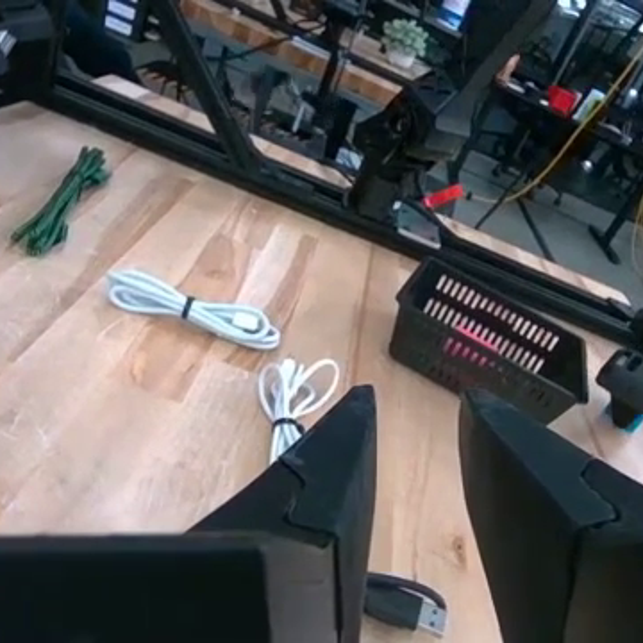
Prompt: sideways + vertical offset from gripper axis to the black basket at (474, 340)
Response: 6.1 centimeters to the right, then 10.7 centimeters down.

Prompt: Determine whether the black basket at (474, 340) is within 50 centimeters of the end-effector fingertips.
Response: Yes.

